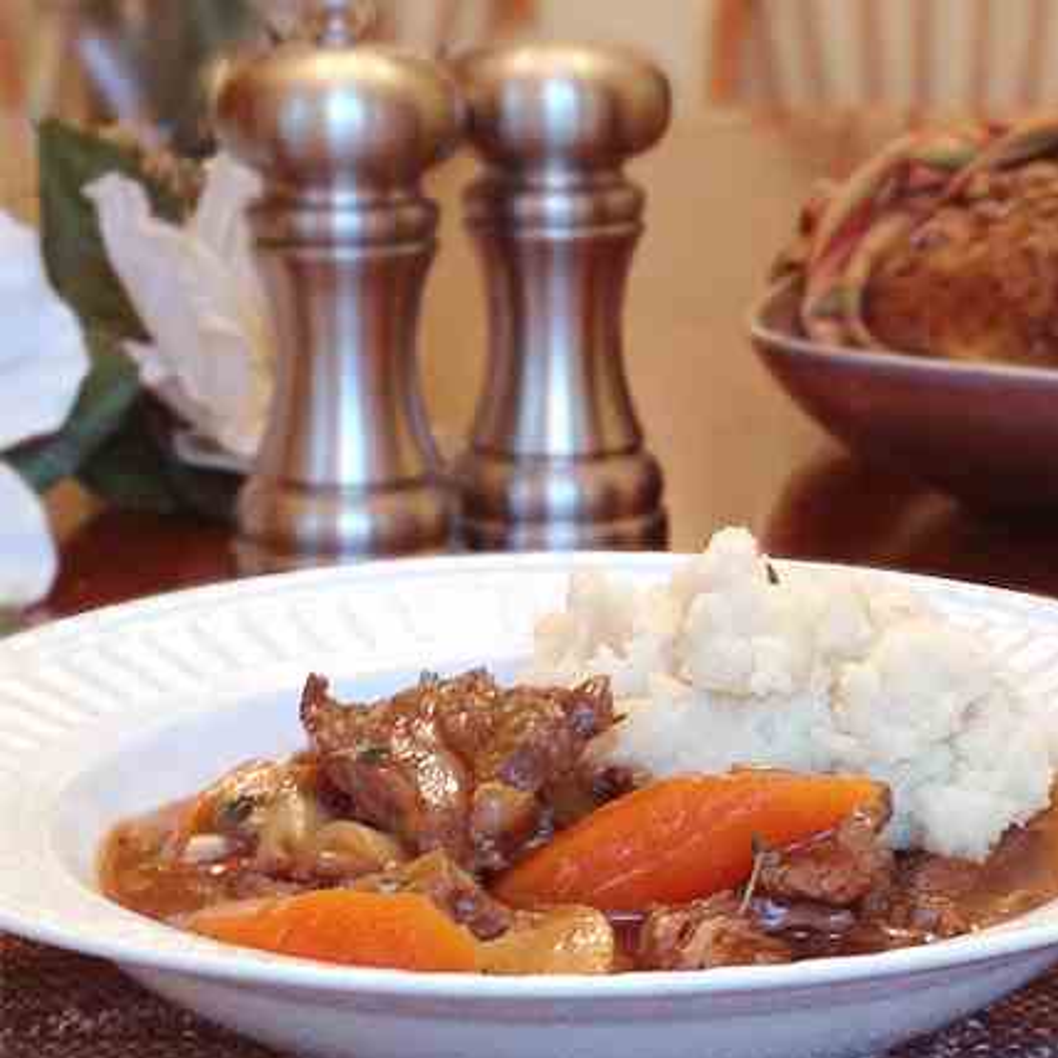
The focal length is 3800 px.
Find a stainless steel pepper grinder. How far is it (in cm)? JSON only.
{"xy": [557, 295], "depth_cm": 95.1}
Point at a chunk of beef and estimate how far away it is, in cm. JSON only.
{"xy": [458, 760], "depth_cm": 70.6}
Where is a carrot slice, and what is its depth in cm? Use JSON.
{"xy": [681, 841], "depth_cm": 67.7}
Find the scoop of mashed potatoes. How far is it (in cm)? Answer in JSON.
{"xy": [807, 688], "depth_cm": 69.8}
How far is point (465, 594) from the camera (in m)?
0.81
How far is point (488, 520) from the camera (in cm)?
96.6
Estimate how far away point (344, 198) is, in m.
0.89
